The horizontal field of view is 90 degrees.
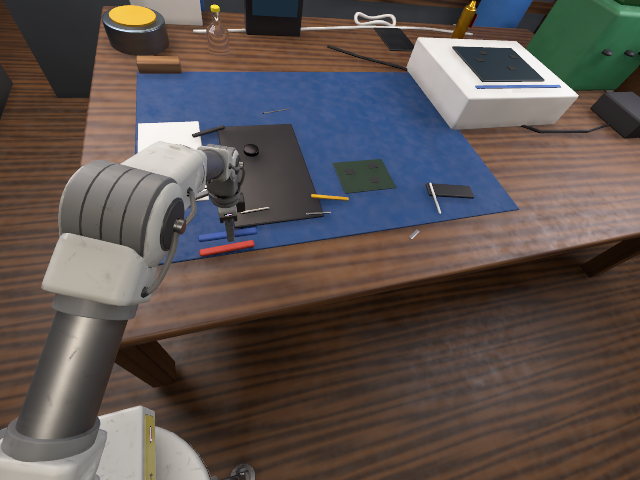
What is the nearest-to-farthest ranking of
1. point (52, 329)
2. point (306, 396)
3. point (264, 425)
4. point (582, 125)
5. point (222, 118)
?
1. point (52, 329)
2. point (222, 118)
3. point (264, 425)
4. point (306, 396)
5. point (582, 125)

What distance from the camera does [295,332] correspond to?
1.552 m

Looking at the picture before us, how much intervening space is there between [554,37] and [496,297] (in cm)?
147.6

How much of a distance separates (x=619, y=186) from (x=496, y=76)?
2.354 ft

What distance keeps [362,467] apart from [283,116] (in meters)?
1.450

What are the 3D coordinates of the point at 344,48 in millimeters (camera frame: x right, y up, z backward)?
(130, 1014, -1687)

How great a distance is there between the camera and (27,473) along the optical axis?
0.801 feet

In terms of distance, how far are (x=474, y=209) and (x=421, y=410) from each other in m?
0.938

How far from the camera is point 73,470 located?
25.7 cm

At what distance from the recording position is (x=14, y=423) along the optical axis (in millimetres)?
267

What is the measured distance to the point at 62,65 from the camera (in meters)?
2.040

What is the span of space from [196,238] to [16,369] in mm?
1095

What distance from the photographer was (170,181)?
310mm

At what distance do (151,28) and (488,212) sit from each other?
1526mm

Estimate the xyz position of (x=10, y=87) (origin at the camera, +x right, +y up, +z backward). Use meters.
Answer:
(-2.099, 1.034, -2.160)

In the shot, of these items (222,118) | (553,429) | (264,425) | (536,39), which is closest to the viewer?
(222,118)

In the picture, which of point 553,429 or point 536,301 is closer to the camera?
point 553,429

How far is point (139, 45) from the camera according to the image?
4.349ft

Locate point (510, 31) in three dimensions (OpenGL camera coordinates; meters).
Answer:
(1.325, 1.450, -2.214)

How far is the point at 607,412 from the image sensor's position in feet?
5.180

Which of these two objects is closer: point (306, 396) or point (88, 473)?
point (88, 473)

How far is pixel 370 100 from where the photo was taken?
1.435 meters

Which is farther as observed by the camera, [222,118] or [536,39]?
[536,39]
